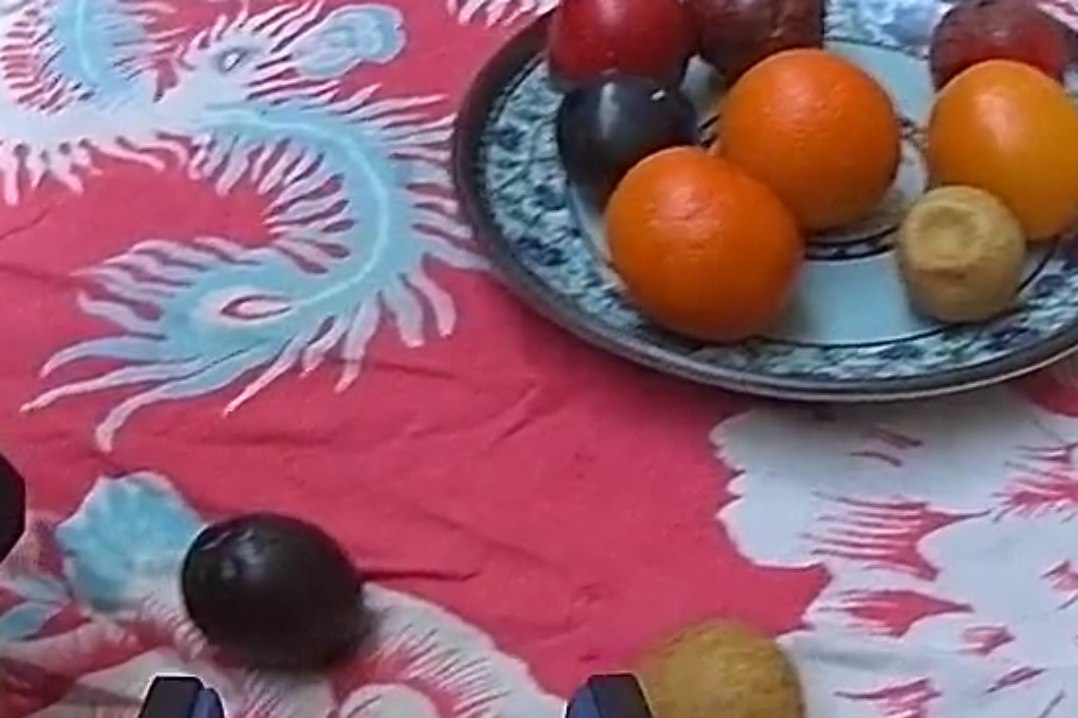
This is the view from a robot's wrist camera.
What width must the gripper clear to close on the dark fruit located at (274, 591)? I'd put it at 2.7 cm.
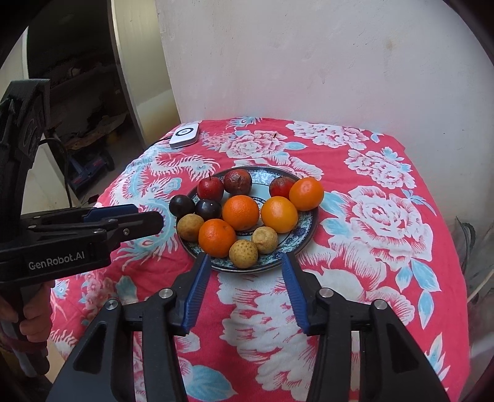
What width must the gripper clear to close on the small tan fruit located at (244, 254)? I'd put it at 2.2 cm.
